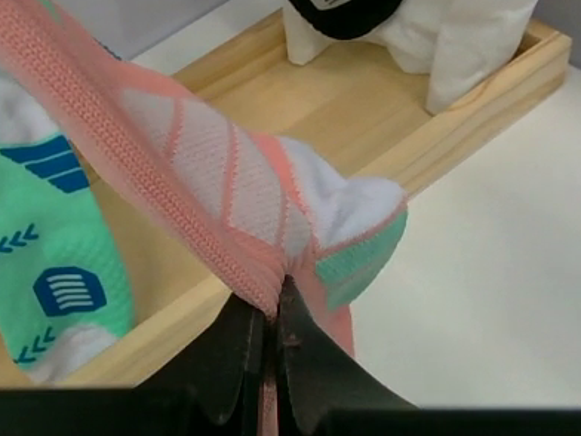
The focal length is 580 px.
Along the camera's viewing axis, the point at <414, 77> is 54.8 centimetres out.
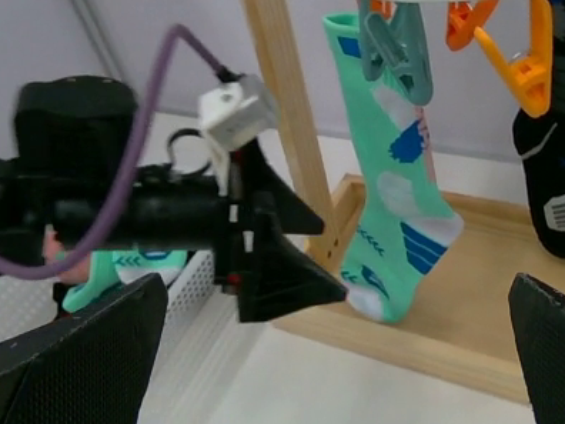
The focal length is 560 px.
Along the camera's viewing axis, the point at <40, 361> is 9.4 centimetres out.
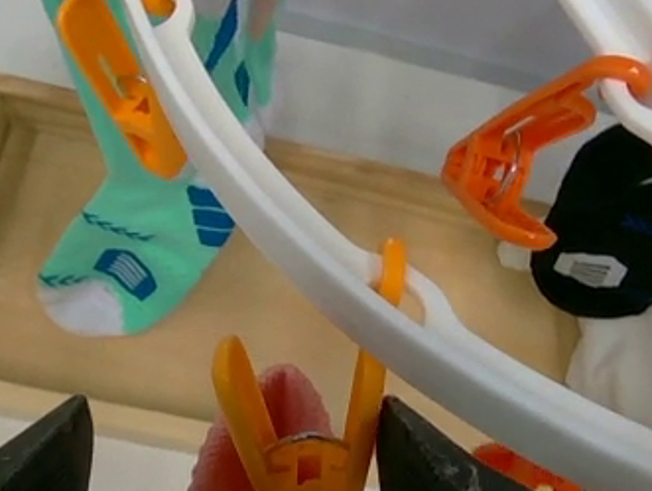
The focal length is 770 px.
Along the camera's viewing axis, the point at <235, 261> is 59.5 centimetres out.
